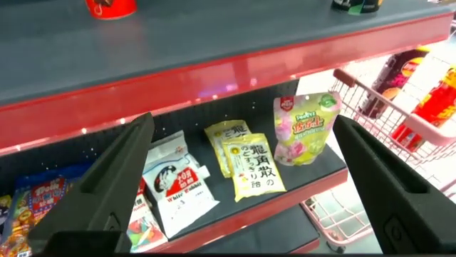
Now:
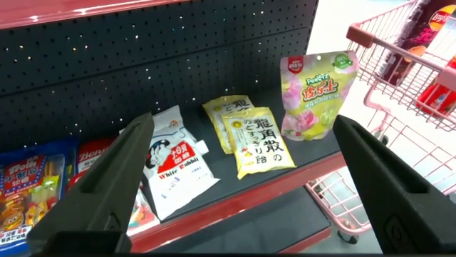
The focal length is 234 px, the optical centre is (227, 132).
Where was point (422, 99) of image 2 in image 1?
[394, 136]
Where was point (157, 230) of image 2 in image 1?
[165, 246]
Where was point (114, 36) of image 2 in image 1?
hidden
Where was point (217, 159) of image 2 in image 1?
[217, 182]
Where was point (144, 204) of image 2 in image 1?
[154, 224]
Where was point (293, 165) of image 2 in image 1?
[283, 189]
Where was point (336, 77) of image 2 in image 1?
[322, 114]
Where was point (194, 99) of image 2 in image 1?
[197, 124]
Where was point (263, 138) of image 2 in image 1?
[258, 164]
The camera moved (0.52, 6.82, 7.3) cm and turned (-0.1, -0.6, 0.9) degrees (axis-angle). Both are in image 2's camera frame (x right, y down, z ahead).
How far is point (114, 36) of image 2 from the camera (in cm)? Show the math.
In image 1: hidden, so can't triangulate
Depth ≈ 46.7 cm
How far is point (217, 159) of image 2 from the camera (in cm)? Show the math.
In image 1: (217, 182)
Lens distortion: small
Without the rotation = (217, 182) rotated by (0.1, 0.6, -0.9) degrees = (220, 182)
Shift in y = 182 - 159 = 23 px
Pixels from centre = 182 - 132 = 50 px
Depth = (focal length · move down - pixels from centre · move ahead) / shift = (234 · 6.82 - 50 · 7.3) / 23 = (1595.88 - 365) / 23 = 1230.88 / 23 = 53.5 cm
